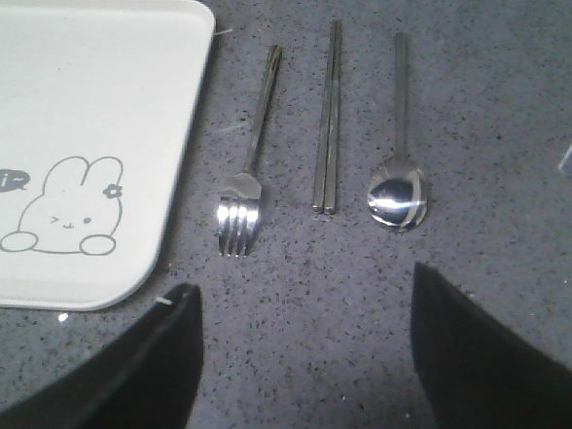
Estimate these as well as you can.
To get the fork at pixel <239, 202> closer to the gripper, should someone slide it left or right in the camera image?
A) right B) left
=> A
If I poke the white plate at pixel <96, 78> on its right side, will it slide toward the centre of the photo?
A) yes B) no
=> B
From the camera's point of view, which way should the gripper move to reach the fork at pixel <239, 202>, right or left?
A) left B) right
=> A
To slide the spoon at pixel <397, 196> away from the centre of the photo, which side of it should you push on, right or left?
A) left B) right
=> A
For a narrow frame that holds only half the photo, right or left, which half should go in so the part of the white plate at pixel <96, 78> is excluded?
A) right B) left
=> A
